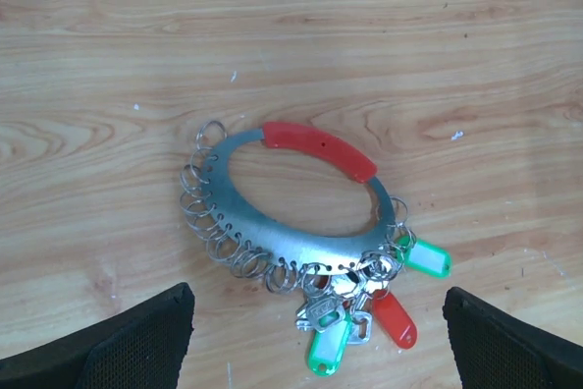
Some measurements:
is the green key at (330, 341) left or right of the broader green tag at (428, 259) in this picture?
Left.

Which way — left or right — should the gripper slide to avoid the red-headed key at (390, 314)?
Left.

